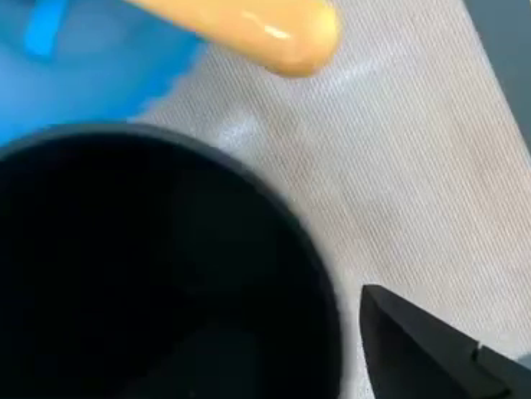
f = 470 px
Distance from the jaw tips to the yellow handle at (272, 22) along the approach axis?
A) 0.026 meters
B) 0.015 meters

B) 0.015 meters

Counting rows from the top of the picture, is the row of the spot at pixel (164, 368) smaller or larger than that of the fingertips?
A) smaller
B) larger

B) larger

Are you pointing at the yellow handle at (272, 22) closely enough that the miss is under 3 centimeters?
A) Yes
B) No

B) No

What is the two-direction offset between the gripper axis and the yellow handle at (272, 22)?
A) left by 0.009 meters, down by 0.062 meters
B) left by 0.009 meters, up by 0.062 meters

B) left by 0.009 meters, up by 0.062 meters

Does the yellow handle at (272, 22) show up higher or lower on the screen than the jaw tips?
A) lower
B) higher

B) higher

